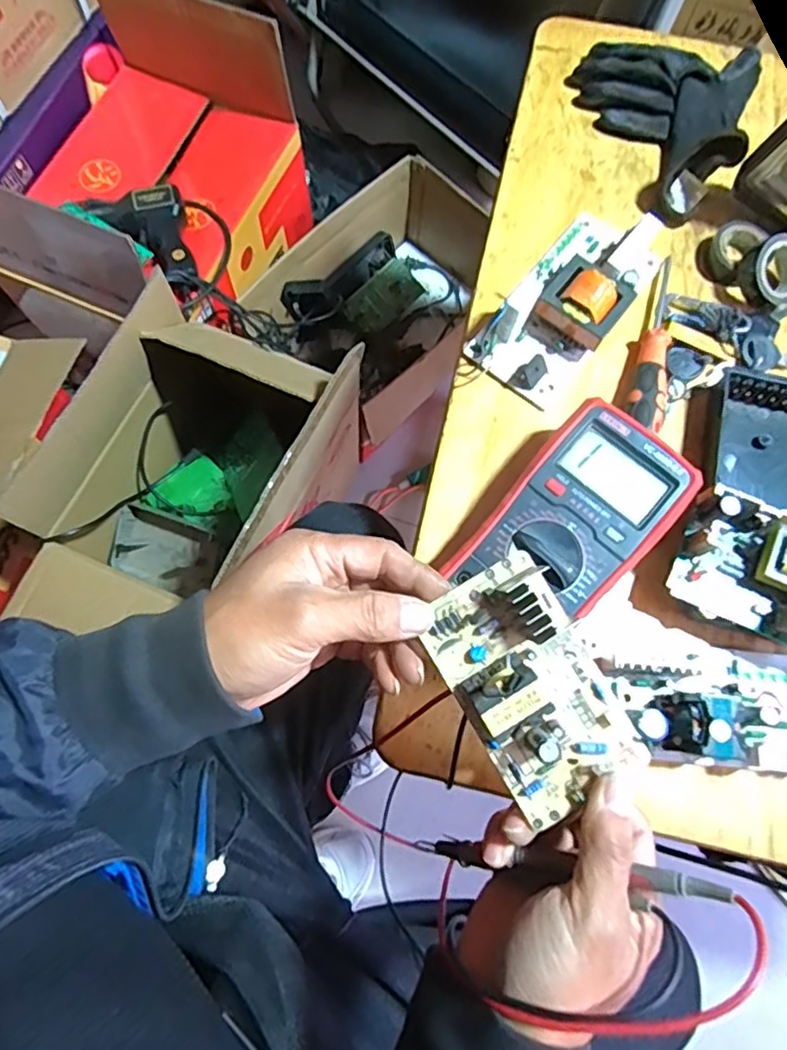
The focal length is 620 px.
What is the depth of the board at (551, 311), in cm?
45.5
